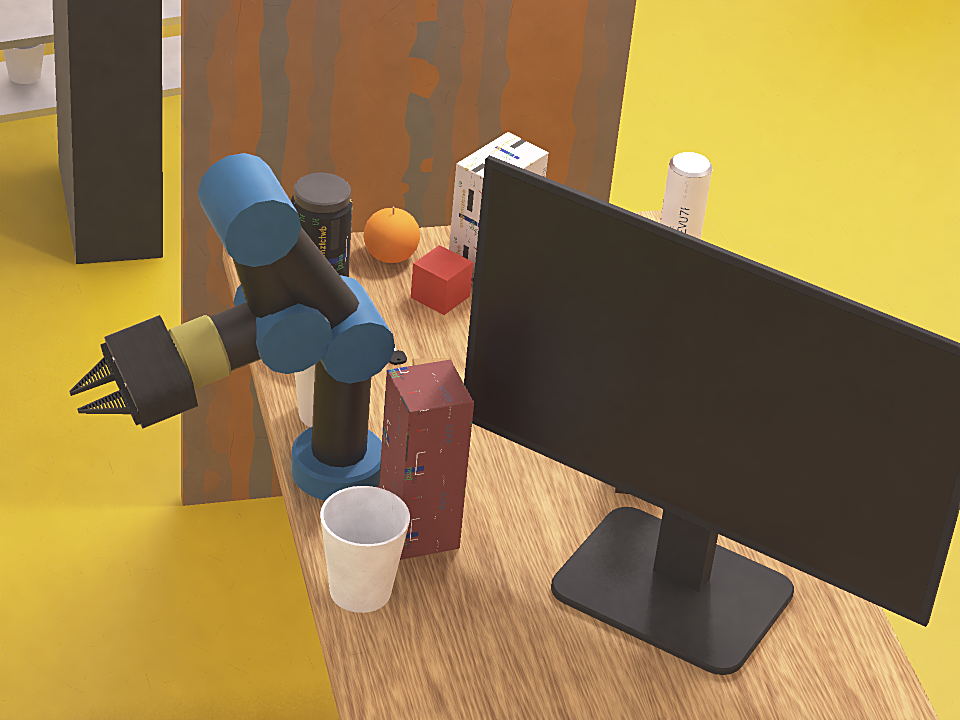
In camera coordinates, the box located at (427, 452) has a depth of 7.9 ft.
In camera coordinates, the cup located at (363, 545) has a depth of 7.7 ft.
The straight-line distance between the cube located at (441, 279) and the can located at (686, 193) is 1.1 ft.
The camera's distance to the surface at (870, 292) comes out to 13.5 ft.
